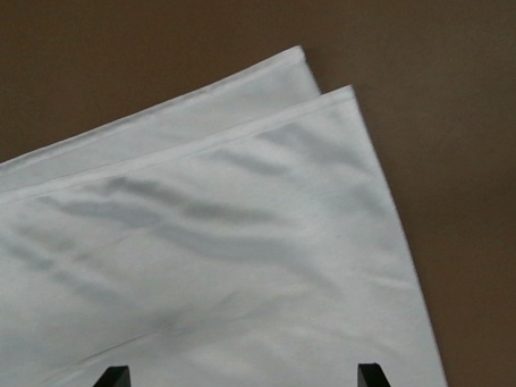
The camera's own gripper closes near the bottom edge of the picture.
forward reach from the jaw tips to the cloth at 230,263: 18.7 cm
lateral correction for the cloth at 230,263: 2.2 cm to the left
